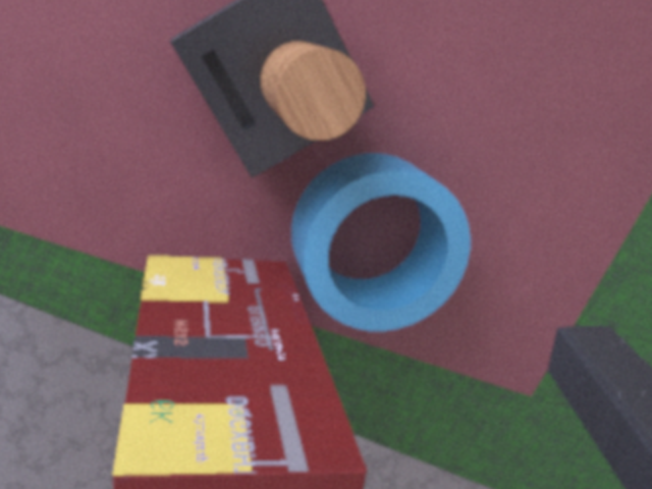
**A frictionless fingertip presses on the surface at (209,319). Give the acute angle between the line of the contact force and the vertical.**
90 degrees

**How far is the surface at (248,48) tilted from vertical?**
90 degrees

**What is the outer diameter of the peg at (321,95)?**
0.04 m

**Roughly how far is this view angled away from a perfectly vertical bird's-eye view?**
24 degrees

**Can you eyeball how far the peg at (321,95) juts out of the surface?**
0.06 m

